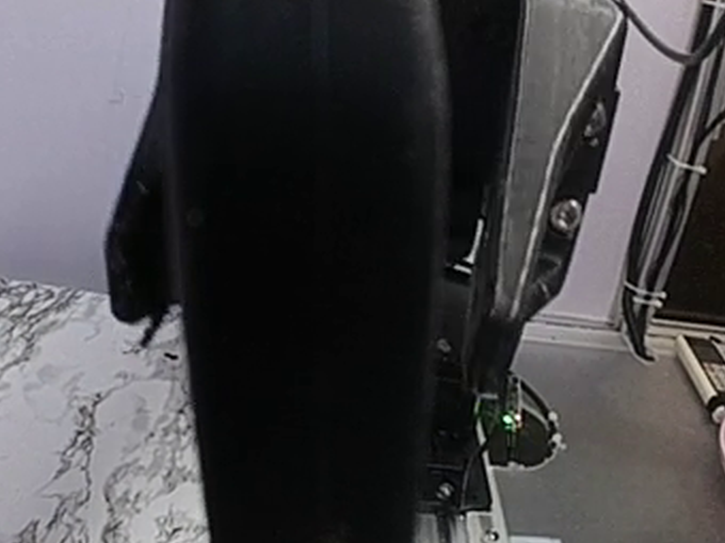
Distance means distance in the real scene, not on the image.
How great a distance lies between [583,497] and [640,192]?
13.79 inches

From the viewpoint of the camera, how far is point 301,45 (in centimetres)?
3.9

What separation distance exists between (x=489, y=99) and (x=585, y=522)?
42.3cm

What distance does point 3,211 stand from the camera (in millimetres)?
709

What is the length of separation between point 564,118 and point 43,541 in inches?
15.74

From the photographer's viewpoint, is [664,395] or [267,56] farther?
[664,395]

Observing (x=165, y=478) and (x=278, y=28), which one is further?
(x=165, y=478)

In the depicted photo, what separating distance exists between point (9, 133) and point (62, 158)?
0.215 feet

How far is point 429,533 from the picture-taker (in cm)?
46.0

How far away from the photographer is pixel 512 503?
49.8cm

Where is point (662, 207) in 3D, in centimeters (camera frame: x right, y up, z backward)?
(31.2, 6.4, -70.5)

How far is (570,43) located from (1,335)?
0.574 m

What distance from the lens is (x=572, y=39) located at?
0.441ft

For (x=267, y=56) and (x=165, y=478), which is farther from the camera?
(x=165, y=478)

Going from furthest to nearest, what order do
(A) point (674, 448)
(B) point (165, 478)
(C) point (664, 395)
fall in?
(C) point (664, 395)
(A) point (674, 448)
(B) point (165, 478)

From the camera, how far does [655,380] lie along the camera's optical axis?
2.231 ft

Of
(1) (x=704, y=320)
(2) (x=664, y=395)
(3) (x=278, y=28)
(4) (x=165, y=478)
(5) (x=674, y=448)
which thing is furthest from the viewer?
(1) (x=704, y=320)

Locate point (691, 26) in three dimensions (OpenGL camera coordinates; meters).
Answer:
(0.332, 0.238, -0.640)

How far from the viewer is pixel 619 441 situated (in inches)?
22.89

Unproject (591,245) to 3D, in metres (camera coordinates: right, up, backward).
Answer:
(0.246, 0.026, -0.747)

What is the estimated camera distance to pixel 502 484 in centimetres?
51.7

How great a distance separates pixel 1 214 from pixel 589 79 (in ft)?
2.378

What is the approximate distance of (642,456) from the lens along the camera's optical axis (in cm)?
56.8
